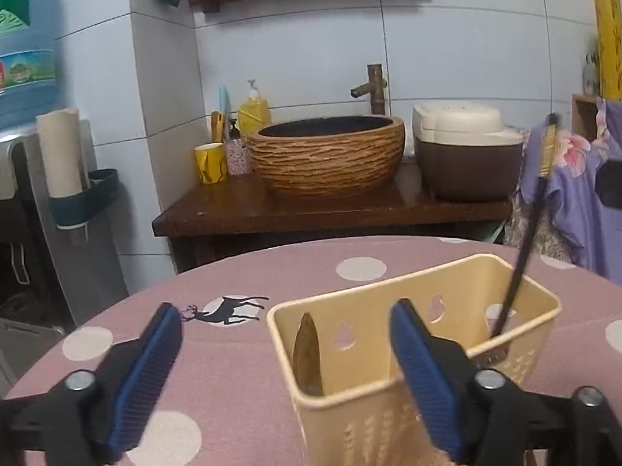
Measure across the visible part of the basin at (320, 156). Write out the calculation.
Physical span ≈ 34.6 cm
Edge pixels: (252, 162), (402, 152)
Span in the image = √((402 − 252)² + (162 − 152)²) = 150 px
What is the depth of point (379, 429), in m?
0.140
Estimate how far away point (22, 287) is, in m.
0.712
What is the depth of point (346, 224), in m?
0.746
